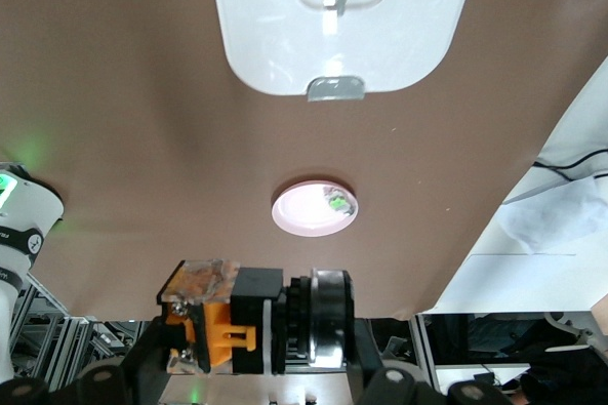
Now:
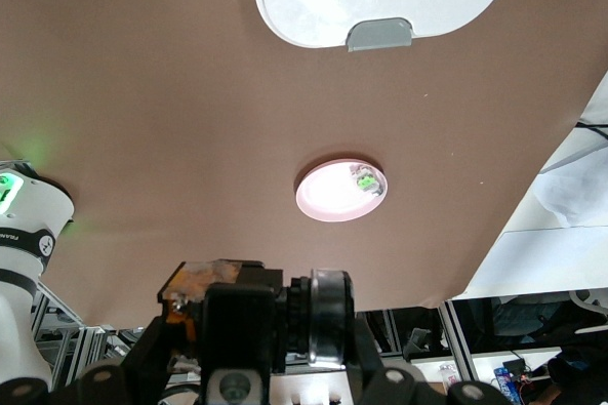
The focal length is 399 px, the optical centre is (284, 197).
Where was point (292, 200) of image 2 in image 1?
[269, 214]
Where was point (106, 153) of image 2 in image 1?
[95, 161]
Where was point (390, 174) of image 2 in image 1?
[361, 196]
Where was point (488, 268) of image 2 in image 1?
[456, 286]
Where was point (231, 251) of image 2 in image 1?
[211, 256]
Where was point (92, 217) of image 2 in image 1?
[81, 218]
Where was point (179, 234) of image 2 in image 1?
[162, 237]
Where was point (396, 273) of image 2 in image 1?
[368, 285]
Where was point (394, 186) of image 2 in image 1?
[365, 207]
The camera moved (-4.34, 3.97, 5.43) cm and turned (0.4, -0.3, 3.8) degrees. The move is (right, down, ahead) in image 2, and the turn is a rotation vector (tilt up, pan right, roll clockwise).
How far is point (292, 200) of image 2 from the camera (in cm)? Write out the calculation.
Same point in image 1: (269, 214)
Lens distortion: small
With the camera's turn undone = (269, 214) rotated by (-0.4, 0.3, -3.8) degrees = (272, 218)
Disparity in x = 272 - 292 = -20 px
Pixels from centre = 272 - 284 = -12 px
Depth = (focal length * move right - pixels from centre * move ahead) / disparity = (399 * (-4.34) - (-12) * 5.43) / (-20) = (-1731.66 - (-65.16)) / (-20) = -1666.5 / (-20) = 83.3 cm
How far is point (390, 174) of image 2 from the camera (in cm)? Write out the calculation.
Same point in image 1: (361, 196)
Lens distortion: small
With the camera's turn undone = (361, 196) rotated by (-0.4, 0.3, -3.8) degrees = (363, 194)
Disparity in x = 363 - 390 = -27 px
Pixels from centre = 363 - 284 = 79 px
Depth = (focal length * move right - pixels from centre * move ahead) / disparity = (399 * (-4.34) - 79 * 5.43) / (-27) = (-1731.66 - 428.97) / (-27) = -2160.63 / (-27) = 80.0 cm
